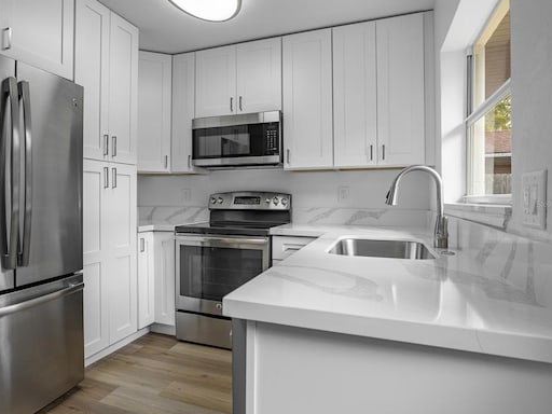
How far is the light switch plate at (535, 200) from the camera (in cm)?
75.5
